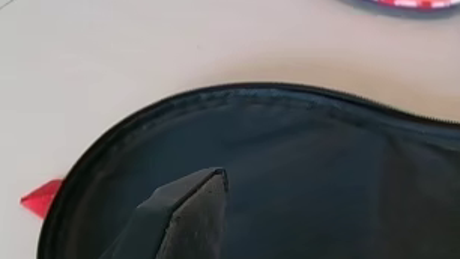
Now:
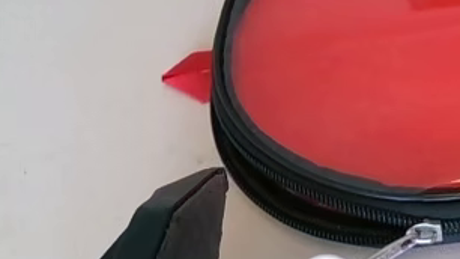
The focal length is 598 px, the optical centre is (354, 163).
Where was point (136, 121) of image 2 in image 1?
hidden
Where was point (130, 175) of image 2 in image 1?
out of view
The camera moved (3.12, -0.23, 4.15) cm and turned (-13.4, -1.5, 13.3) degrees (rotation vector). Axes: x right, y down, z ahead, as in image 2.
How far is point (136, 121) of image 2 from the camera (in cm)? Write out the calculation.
In image 1: hidden, so can't triangulate
Depth ≈ 23.9 cm
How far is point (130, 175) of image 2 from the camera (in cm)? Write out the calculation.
In image 1: out of view, so can't triangulate
Depth ≈ 22.7 cm
